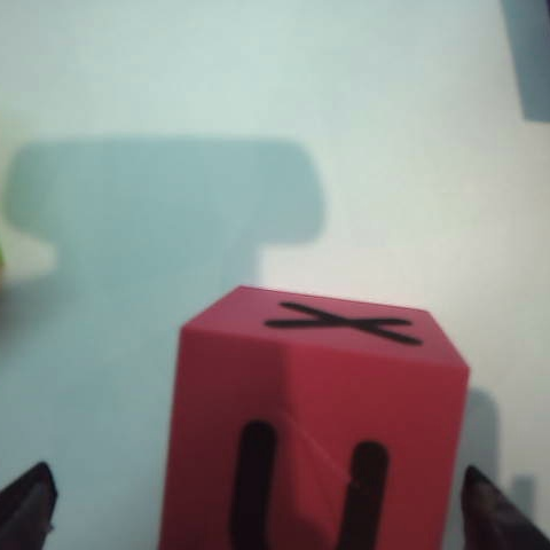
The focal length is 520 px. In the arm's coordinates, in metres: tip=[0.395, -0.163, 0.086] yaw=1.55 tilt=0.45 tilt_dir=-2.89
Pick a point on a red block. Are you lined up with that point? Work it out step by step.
Red block: at (312, 423)
Going straight down, the gripper lands at: (254, 484)
Error right in the picture ≈ 0.010 m
Error up in the picture ≈ 0.012 m
Picture right, in the arm's axes = (cos(yaw), sin(yaw)) = (cos(1.55), sin(1.55)) = (0.021, 1.000)
Picture up, in the arm's axes = (-sin(yaw), cos(yaw)) = (-1.000, 0.021)
Move = error right × picture right + error up × picture up = 0.010 × (0.021, 1.000) + 0.012 × (-1.000, 0.021) = (-0.012, 0.010) m
New position = tip + move = (0.395, -0.163) + (-0.012, 0.010) = (0.383, -0.153) m
Length of the move = √((-0.012)² + 0.010²) = 0.016 m
Lined up (within 0.02 m)? 0.016 < 0.02, so yes
